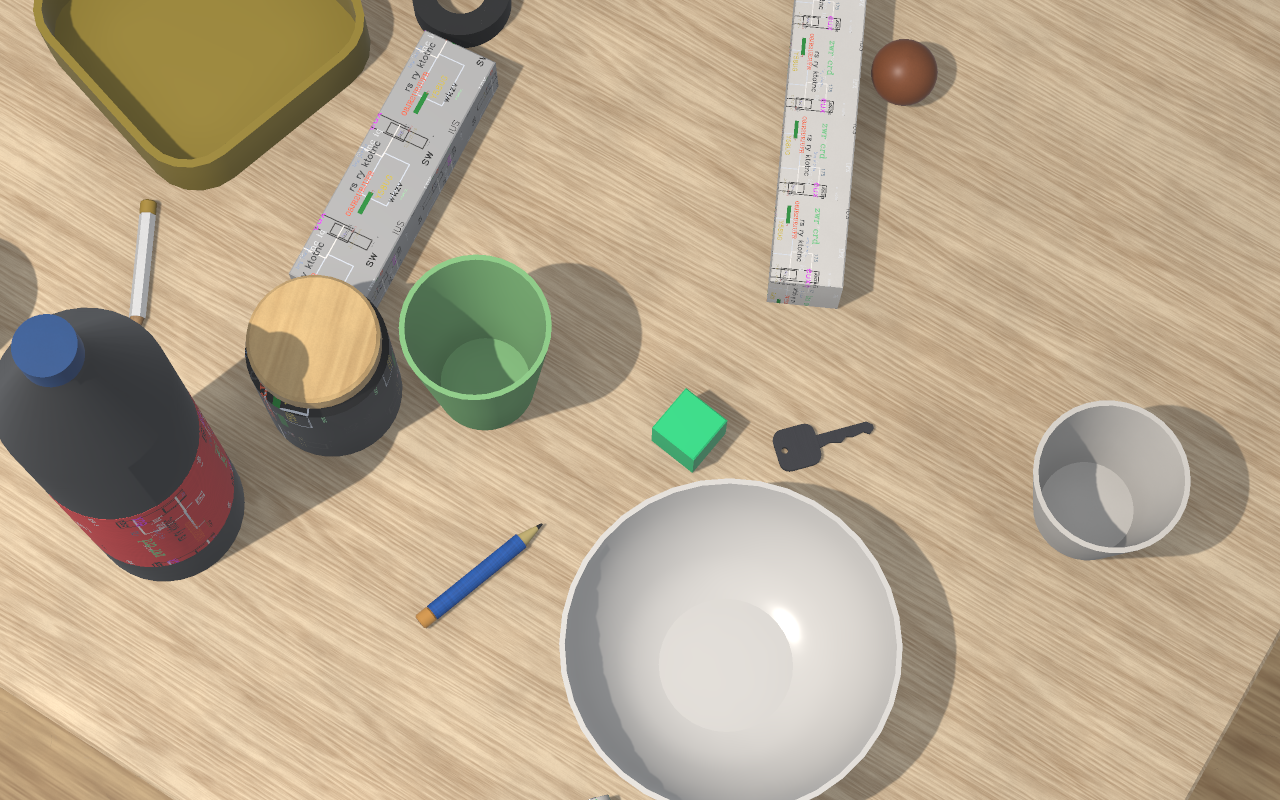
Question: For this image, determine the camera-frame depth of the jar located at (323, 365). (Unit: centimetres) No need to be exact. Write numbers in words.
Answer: one hundred twenty-nine centimetres

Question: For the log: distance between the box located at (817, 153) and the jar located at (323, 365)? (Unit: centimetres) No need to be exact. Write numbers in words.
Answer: thirty-two centimetres

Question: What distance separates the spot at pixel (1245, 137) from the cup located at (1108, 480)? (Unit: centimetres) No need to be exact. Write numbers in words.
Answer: twenty-four centimetres

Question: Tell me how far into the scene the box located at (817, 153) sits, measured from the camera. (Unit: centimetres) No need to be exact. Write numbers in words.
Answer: one hundred forty centimetres

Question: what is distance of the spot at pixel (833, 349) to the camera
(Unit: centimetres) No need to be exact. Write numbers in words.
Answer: one hundred forty-one centimetres

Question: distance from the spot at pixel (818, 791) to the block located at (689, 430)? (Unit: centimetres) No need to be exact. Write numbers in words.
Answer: twenty-two centimetres

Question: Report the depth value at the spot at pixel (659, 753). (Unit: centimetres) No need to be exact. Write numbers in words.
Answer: one hundred thirty-three centimetres

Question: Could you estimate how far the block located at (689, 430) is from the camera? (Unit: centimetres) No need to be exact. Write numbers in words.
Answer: one hundred thirty-seven centimetres

